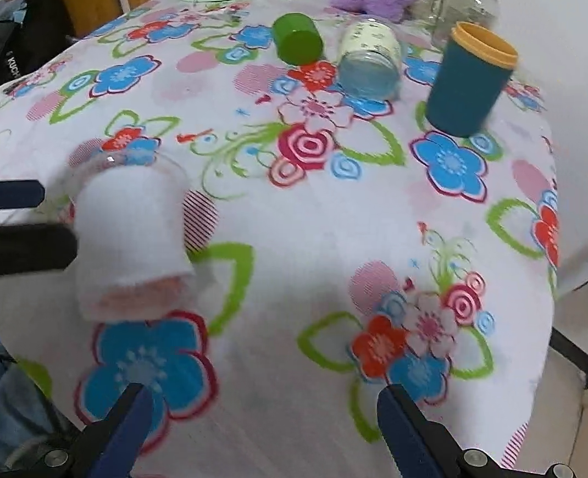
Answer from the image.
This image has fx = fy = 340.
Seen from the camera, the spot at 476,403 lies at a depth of 16.7 centimetres.
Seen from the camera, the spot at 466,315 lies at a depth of 19.8 centimetres.
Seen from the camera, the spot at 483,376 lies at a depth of 17.6 centimetres.
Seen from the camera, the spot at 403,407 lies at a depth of 9.1 centimetres.
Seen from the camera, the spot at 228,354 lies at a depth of 17.6 centimetres.
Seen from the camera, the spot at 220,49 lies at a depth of 35.8 centimetres.
